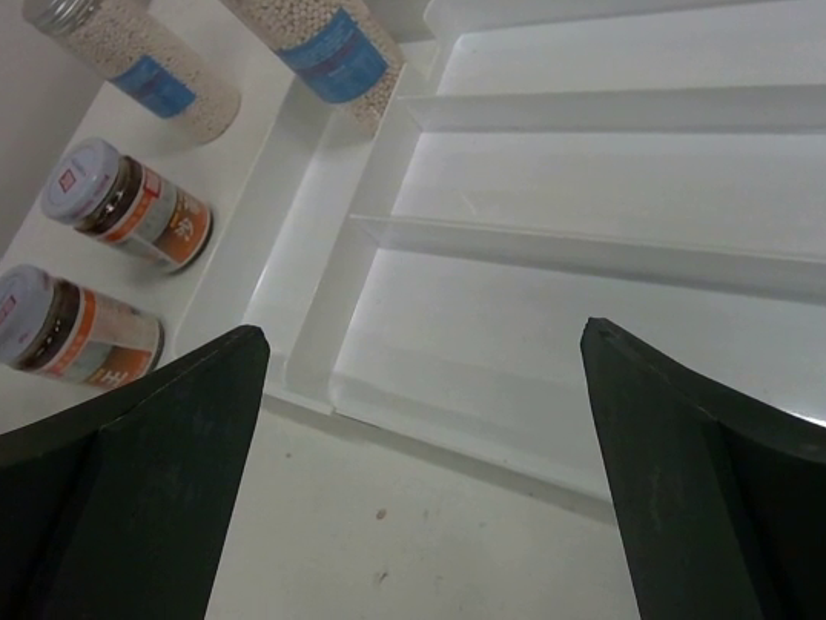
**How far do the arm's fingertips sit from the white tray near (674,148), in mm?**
About 205mm.

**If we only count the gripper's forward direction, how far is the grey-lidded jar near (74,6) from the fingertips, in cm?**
30.2cm ahead.

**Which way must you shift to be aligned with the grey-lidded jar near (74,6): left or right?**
Easy: left.

